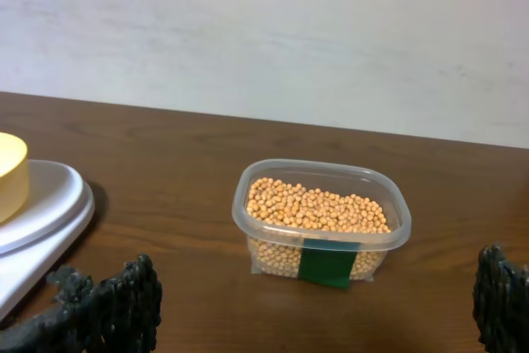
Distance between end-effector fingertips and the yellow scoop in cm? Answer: Roughly 29.4 cm.
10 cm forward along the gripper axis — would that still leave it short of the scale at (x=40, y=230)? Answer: yes
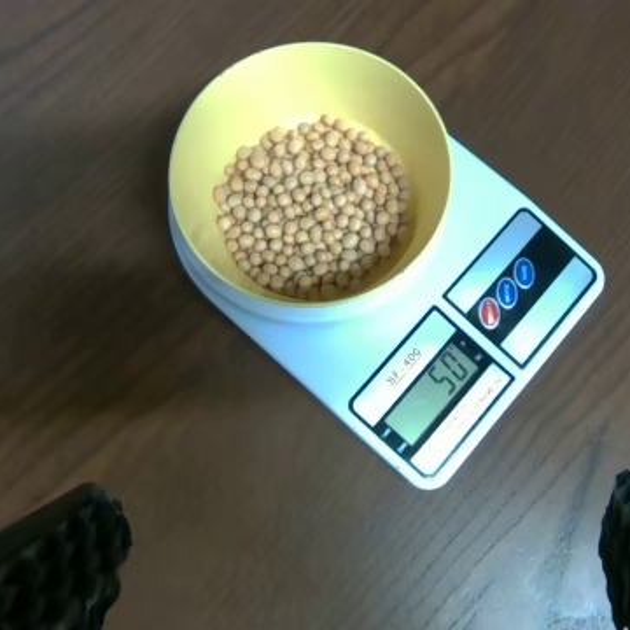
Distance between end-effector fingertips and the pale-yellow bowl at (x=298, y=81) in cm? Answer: Roughly 22.8 cm.
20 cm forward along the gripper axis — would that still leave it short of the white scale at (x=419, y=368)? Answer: no
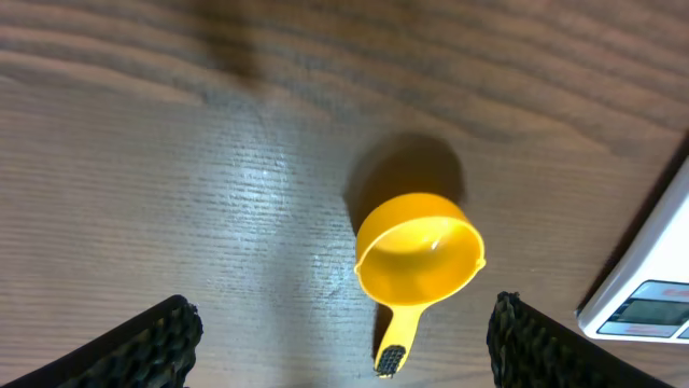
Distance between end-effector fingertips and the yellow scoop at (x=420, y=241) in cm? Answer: Roughly 11.7 cm.
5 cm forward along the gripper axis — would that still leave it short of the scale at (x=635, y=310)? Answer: yes
